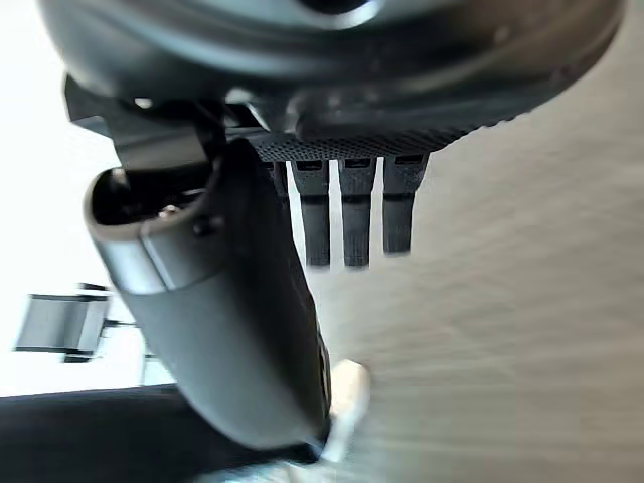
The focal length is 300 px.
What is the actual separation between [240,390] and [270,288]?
0.027m

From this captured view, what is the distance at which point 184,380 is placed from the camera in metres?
0.069

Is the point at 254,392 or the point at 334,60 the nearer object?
the point at 334,60

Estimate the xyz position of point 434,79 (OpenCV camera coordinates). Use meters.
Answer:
(0.016, -0.025, 0.046)

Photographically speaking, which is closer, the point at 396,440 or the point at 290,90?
the point at 290,90

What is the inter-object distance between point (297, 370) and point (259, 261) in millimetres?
36

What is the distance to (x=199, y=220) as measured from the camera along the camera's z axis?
0.162 ft

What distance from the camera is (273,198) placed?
0.067 metres

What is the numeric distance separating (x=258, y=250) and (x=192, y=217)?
16 mm

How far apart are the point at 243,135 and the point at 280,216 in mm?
19

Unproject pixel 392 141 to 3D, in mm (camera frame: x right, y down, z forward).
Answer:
(15, -25, 73)

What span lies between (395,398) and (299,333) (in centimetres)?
78.5

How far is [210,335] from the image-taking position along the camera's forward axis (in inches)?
2.45

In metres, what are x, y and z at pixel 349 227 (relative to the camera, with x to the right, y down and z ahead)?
(0.011, -0.009, 0.154)

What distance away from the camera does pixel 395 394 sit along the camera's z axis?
0.759 meters

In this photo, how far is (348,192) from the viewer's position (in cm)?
14.1

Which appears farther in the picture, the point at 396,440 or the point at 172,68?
the point at 396,440

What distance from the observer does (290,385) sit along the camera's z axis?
0.264 feet

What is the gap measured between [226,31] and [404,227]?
0.398ft

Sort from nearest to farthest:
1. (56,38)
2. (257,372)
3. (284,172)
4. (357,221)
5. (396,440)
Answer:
(56,38) < (257,372) < (284,172) < (357,221) < (396,440)

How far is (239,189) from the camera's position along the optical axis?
57 mm

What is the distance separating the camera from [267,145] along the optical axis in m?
0.073

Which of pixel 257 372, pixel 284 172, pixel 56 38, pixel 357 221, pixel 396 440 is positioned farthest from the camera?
pixel 396 440
